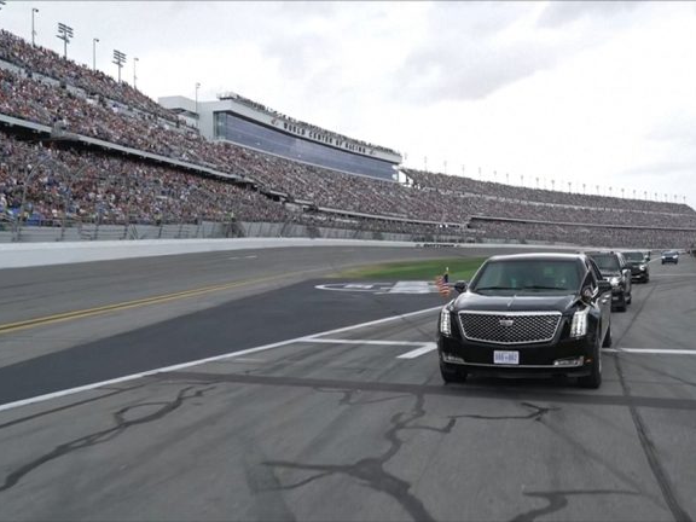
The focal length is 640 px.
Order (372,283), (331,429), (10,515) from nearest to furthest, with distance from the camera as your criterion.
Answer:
(10,515), (331,429), (372,283)

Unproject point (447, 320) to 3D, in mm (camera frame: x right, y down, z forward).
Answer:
(1123, 673, 7112)

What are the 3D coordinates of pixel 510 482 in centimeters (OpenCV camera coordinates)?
(111, 151, 429)

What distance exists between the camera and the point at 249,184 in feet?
206

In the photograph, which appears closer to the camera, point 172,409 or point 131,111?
point 172,409

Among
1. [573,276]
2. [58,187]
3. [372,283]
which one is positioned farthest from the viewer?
[58,187]

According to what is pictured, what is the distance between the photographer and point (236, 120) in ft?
250

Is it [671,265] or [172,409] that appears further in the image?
[671,265]

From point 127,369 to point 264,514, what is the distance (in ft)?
17.4

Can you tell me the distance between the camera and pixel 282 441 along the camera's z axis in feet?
17.5

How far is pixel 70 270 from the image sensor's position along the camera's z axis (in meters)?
24.4

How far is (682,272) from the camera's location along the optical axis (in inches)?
1420

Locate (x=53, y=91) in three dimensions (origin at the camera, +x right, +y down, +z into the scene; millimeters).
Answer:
(-19584, -11329, 43571)

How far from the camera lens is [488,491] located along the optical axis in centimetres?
416

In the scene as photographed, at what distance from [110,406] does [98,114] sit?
43.9 meters

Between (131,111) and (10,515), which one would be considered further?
(131,111)

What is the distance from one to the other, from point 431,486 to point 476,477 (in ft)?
1.15

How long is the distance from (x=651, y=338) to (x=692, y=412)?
17.0ft

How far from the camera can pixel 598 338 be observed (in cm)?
704

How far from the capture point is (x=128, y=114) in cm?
5229

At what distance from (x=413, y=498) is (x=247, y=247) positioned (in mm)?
40629

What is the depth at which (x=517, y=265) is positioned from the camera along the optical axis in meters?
8.20

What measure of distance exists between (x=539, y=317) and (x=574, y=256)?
2.09 metres
